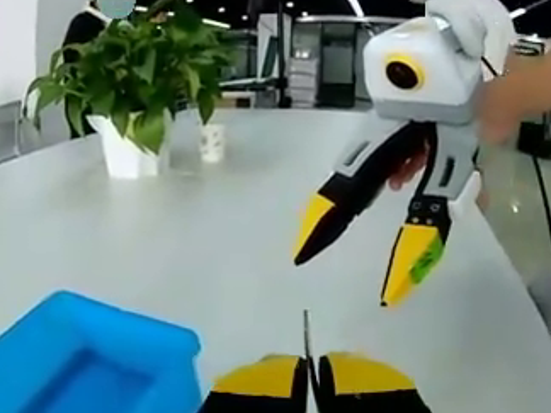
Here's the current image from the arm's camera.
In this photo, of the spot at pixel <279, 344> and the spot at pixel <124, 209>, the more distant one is the spot at pixel <124, 209>.
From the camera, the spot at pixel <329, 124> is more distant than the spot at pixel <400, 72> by 104.1 centimetres.
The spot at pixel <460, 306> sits 27.5 centimetres from the camera.
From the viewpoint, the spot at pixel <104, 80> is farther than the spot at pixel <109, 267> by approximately 16.9 centimetres.
